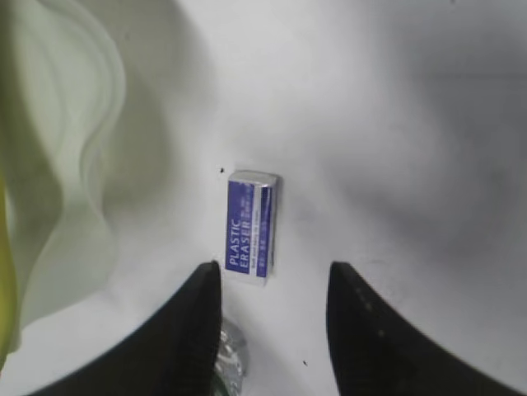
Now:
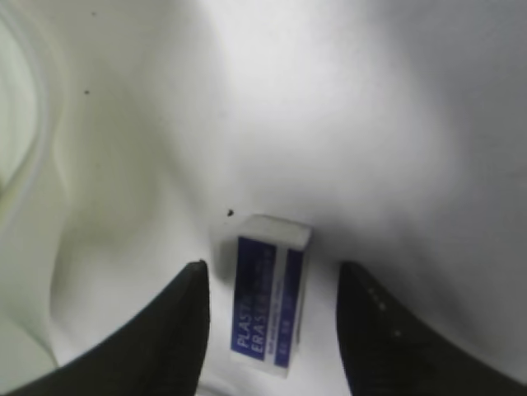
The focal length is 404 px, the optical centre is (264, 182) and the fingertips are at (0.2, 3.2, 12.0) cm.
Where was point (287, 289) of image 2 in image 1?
[263, 216]
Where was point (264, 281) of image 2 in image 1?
[247, 212]
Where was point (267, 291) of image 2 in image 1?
[249, 219]
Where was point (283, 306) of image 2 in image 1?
[261, 229]
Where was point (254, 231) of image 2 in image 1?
[239, 177]
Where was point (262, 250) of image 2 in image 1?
[244, 189]
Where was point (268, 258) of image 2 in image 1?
[249, 194]
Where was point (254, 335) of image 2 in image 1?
[242, 254]
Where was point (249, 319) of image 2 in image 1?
[238, 242]
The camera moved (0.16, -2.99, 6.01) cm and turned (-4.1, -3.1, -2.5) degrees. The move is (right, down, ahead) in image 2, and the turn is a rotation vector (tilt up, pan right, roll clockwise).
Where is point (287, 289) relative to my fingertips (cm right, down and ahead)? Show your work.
Match in image 1: (263, 216)
Lens distortion: small
Without the rotation = (263, 216) rotated by (4.1, 3.1, 2.5) degrees = (284, 187)
Disparity in y = 187 - 289 = -102 px
Pixels from centre = 187 - 182 = 5 px
Depth = (focal length * move down - pixels from centre * move ahead) / disparity = (404 * (-2.99) - 5 * 6.01) / (-102) = (-1207.96 - 30.05) / (-102) = -1238.01 / (-102) = 12.1 cm
Right of the camera = (x - centre x) * depth / focal length = (287 - 264) * 12.1 / 404 = 0.7 cm
Down from the camera = (y - centre y) * depth / focal length = (289 - 182) * 12.1 / 404 = 3.2 cm
From the fingertips = (right, down, depth) - fingertips = (0.7, 3.2, 12.1) - (0.2, 3.2, 12.0) = (0.5, 0.0, 0.1) cm
If I closed now, would that point be between the fingertips? yes
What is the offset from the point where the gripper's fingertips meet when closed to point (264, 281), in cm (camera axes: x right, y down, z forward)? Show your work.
Match in image 1: (247, 212)
Lens distortion: small
Without the rotation = (247, 212) rotated by (4.1, 3.1, 2.5) degrees = (268, 183)
Disparity in y = 183 - 281 = -98 px
Pixels from centre = 183 - 182 = 1 px
Depth = (focal length * move down - pixels from centre * move ahead) / disparity = (404 * (-2.99) - 1 * 6.01) / (-98) = (-1207.96 - 6.01) / (-98) = -1213.97 / (-98) = 12.4 cm
Right of the camera = (x - centre x) * depth / focal length = (264 - 264) * 12.4 / 404 = 0.0 cm
Down from the camera = (y - centre y) * depth / focal length = (281 - 182) * 12.4 / 404 = 3.0 cm
From the fingertips = (right, down, depth) - fingertips = (0.0, 3.0, 12.4) - (0.2, 3.2, 12.0) = (-0.2, -0.2, 0.4) cm
If I closed now, would that point be between the fingertips? yes
